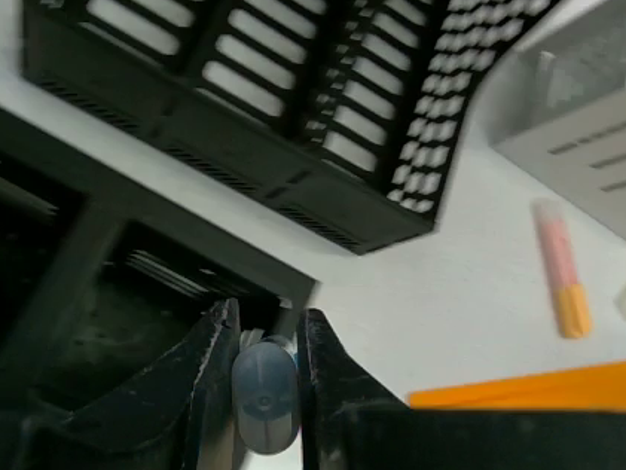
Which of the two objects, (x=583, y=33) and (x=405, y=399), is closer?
(x=405, y=399)

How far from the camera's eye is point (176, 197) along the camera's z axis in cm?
37.3

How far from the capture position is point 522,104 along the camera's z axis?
52.3 centimetres

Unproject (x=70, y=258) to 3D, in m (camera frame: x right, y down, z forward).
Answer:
(-0.091, 0.009, 0.216)

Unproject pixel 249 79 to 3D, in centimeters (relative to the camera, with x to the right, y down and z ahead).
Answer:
(-4.5, -10.8, 41.1)

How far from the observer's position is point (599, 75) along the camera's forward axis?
1.419ft

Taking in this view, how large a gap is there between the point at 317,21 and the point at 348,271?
0.625 feet

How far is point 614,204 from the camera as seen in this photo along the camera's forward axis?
0.516 meters

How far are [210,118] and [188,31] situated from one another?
0.115m

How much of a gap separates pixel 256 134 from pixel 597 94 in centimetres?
26.1

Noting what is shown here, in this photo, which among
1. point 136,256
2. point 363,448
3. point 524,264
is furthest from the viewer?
point 524,264

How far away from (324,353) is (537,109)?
439 millimetres

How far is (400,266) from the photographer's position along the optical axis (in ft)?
1.438

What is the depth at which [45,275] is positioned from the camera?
212mm

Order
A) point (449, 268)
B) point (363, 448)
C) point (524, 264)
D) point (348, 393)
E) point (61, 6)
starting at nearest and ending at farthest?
point (363, 448), point (348, 393), point (61, 6), point (449, 268), point (524, 264)

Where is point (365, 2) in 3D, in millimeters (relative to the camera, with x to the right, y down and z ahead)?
(40, -180, 460)

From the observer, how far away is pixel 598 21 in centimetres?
46.4

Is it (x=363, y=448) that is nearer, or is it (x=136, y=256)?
(x=363, y=448)

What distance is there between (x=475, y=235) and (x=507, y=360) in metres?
0.103

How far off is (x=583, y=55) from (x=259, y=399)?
453 millimetres

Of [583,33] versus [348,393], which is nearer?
[348,393]

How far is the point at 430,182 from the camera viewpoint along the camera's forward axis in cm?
37.7

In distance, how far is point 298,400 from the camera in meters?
0.085
